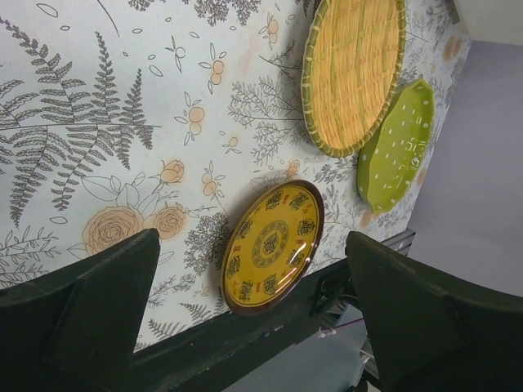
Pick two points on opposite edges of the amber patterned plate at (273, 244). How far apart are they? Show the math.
Actual span ≈ 14.7 cm
Edges: (239, 312), (305, 181)
Span in the image = √((305 − 239)² + (312 − 181)²) = 147 px
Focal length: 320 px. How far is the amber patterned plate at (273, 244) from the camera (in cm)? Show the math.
Distance from the camera = focal length × actual span ÷ span in the image = 320 × 14.7 ÷ 147 = 32.0 cm
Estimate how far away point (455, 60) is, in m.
0.552
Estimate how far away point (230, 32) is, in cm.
22.1
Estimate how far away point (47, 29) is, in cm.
15.1
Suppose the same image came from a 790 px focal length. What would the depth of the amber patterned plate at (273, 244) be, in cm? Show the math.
Distance from the camera = focal length × actual span ÷ span in the image = 790 × 14.7 ÷ 147 = 79.0 cm
